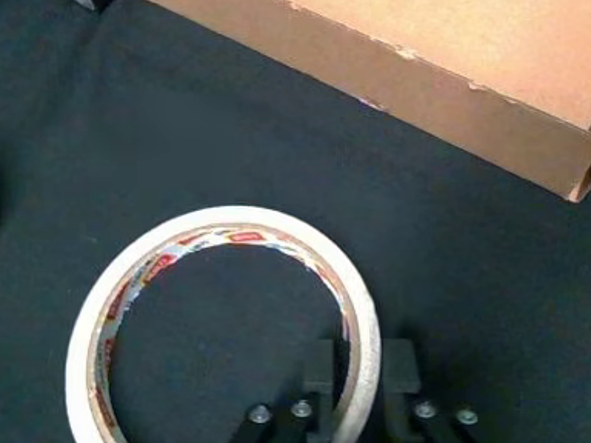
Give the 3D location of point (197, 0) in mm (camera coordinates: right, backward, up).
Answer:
(-38, -235, 87)

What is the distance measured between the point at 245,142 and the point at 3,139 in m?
0.092

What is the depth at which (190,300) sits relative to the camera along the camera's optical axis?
199 mm

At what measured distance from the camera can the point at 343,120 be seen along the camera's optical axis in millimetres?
222

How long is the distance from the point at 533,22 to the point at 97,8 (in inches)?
7.10

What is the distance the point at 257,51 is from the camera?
23.9cm

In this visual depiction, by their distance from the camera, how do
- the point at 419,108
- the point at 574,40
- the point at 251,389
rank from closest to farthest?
the point at 251,389 < the point at 419,108 < the point at 574,40

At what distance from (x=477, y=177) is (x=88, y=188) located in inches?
5.42

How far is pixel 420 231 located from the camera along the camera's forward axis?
7.92 inches

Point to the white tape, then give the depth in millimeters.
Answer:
(222, 357), 191 millimeters

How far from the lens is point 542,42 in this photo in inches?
9.04

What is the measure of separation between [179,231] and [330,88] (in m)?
0.079

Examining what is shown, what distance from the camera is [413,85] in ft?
0.652

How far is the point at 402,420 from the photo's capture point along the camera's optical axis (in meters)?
0.156

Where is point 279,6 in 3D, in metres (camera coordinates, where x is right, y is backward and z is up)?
(-0.006, -0.207, 0.075)

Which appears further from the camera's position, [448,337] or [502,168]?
[502,168]

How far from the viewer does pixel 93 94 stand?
0.238 m

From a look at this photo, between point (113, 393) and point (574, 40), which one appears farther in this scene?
point (574, 40)
